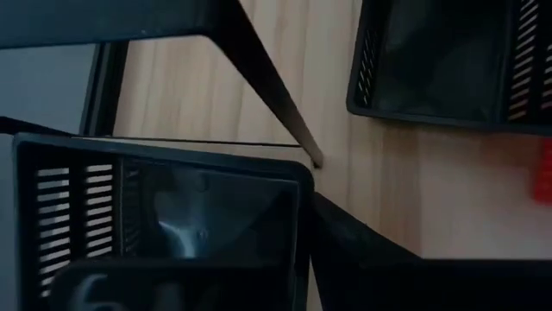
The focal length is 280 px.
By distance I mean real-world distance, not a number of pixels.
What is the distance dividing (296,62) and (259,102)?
41 millimetres

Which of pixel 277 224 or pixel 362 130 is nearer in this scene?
pixel 277 224

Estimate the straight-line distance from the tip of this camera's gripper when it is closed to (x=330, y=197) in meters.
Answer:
0.087

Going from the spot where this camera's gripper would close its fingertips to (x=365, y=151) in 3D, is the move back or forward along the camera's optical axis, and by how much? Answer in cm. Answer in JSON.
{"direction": "forward", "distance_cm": 8.1}

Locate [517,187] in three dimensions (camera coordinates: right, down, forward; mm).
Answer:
(144, 18, 166)

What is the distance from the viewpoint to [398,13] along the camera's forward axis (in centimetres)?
19.8

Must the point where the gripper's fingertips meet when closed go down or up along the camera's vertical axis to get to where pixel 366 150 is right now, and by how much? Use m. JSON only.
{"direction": "up", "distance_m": 0.024}

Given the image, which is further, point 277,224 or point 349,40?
point 349,40

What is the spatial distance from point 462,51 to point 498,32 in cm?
2.4

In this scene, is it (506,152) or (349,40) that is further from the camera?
(349,40)

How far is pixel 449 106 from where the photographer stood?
7.14 inches

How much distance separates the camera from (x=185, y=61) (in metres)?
0.235

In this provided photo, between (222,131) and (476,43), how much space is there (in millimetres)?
186

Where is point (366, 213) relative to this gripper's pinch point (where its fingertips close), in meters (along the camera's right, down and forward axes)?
(0.048, 0.018, 0.075)

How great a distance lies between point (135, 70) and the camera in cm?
24.5

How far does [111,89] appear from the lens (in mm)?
243

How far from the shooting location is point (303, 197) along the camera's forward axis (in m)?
0.092

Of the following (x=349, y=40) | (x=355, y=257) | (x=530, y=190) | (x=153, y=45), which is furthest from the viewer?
(x=153, y=45)

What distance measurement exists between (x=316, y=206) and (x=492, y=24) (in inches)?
7.41

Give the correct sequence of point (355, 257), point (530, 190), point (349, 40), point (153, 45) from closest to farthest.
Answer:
point (355, 257)
point (530, 190)
point (349, 40)
point (153, 45)

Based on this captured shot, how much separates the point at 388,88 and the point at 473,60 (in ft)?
0.183

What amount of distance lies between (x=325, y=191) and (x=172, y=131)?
13.2 cm

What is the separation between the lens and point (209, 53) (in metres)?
0.231

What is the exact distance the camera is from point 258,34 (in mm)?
222

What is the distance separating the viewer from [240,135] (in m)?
0.213

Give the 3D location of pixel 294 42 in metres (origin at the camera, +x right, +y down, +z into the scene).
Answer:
(0.013, -0.089, 0.214)

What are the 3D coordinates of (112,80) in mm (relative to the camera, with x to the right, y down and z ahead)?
(-146, -68, 244)
